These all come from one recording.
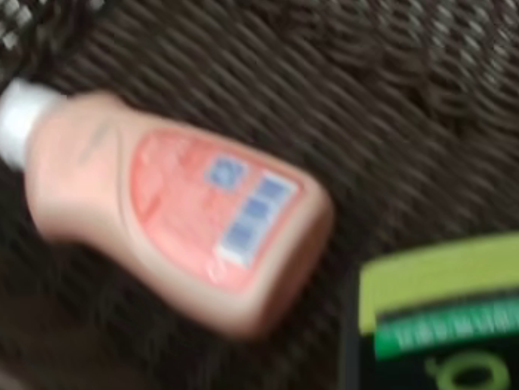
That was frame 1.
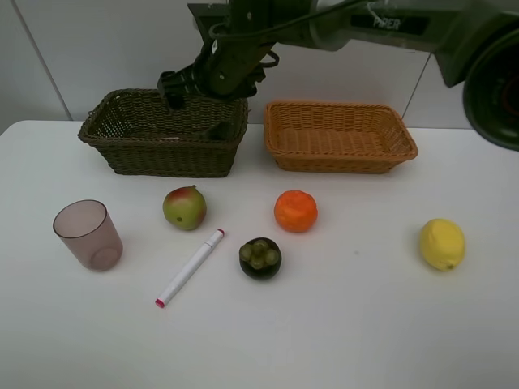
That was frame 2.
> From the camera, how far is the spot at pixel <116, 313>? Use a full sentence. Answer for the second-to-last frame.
From the look of it, the spot at pixel <116, 313> is 27.6 cm from the camera.
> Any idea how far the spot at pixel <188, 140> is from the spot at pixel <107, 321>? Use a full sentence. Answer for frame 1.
The spot at pixel <188, 140> and the spot at pixel <107, 321> sit about 6.2 cm from each other.
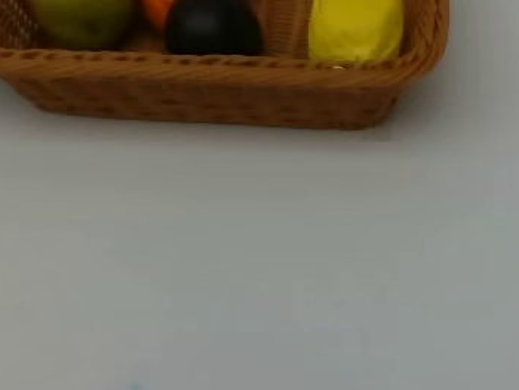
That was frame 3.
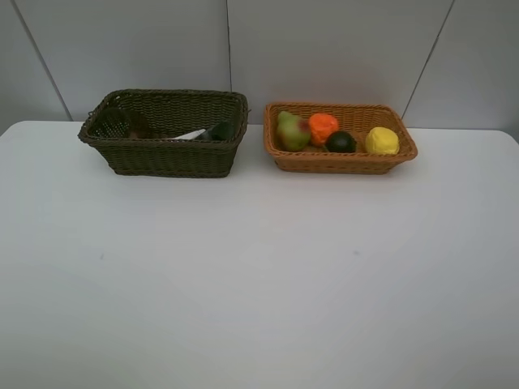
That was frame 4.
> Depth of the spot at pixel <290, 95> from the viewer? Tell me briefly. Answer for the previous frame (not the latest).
The spot at pixel <290, 95> sits 51.5 cm from the camera.
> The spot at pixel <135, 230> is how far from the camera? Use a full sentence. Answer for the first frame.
The spot at pixel <135, 230> has a depth from the camera of 25.5 cm.
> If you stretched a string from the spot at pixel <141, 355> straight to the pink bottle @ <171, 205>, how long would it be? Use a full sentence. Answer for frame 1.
The distance of the spot at pixel <141, 355> from the pink bottle @ <171, 205> is about 4.9 cm.
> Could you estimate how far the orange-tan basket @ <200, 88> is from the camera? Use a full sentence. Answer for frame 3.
The distance from the camera to the orange-tan basket @ <200, 88> is 51.7 cm.
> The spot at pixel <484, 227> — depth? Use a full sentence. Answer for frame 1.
Relative to the camera, the spot at pixel <484, 227> sits at a depth of 27.0 cm.
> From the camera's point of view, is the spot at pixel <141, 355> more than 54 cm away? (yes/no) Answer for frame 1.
No.
